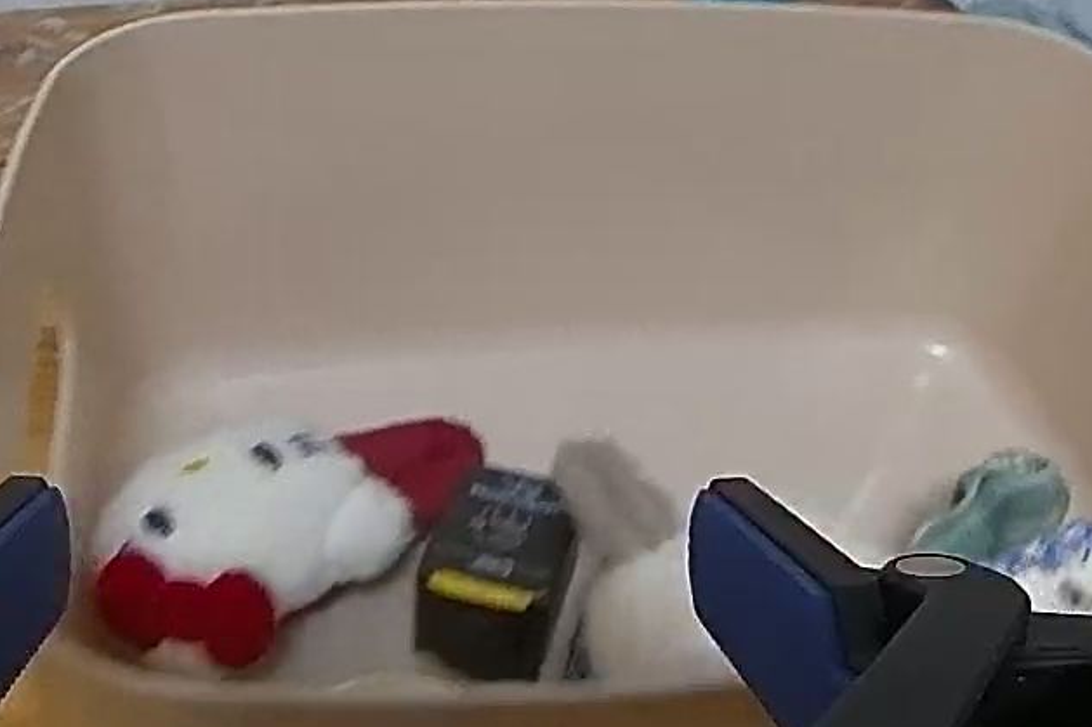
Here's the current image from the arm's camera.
Is a rightward sweep from the image centre the one that risks meeting the beige bin seen at [816, 255]?
Yes.
Ignoring the half of the frame that the part of the beige bin seen at [816, 255] is in, which half remains to look at, right or left?
Left.
